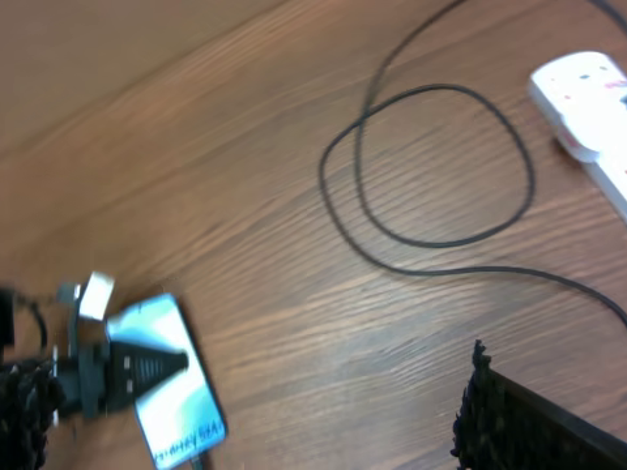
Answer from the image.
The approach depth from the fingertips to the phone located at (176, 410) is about 0.24 m.
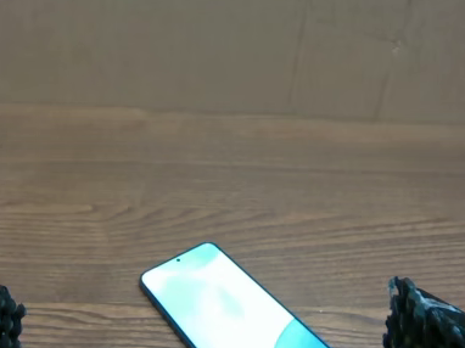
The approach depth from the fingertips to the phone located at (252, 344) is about 0.11 m.
